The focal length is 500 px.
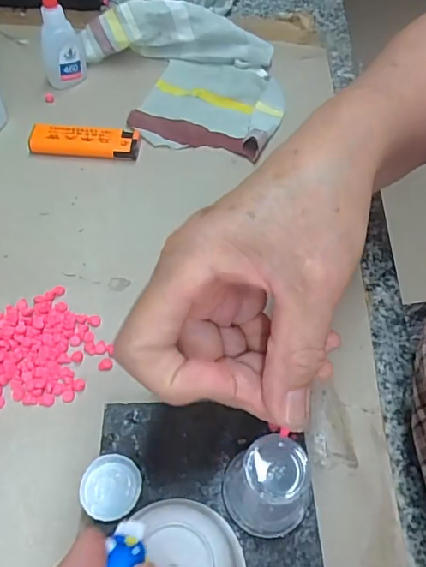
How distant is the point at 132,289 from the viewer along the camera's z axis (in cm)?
31.0

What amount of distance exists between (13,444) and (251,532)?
12.6cm

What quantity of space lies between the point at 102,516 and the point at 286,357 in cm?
11.1

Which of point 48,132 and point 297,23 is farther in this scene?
point 297,23

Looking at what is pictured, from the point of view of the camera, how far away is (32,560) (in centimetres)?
22.4

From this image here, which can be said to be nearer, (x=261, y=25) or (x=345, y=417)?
(x=345, y=417)

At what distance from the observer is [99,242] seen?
0.331 m

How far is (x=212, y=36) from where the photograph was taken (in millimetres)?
433

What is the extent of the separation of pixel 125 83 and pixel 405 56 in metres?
0.261

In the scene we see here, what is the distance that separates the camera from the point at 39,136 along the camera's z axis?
37.4 centimetres

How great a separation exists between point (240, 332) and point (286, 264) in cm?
4.9

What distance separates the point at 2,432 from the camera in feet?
0.839

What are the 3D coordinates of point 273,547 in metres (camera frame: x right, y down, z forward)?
(0.026, 0.113, 0.215)

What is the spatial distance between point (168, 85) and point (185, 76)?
0.019 m

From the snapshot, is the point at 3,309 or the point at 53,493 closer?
the point at 53,493

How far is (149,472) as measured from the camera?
0.231 m

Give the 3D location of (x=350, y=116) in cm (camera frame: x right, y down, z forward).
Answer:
(5.9, -7.2, 21.3)

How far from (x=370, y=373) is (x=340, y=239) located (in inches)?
5.30

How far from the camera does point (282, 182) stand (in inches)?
7.26

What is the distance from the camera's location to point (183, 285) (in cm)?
17.2

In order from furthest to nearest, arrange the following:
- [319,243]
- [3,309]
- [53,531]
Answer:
[3,309] > [53,531] > [319,243]

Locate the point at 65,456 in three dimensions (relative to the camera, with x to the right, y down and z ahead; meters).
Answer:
(-0.074, 0.087, 0.251)

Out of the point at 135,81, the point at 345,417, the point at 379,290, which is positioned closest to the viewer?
the point at 345,417
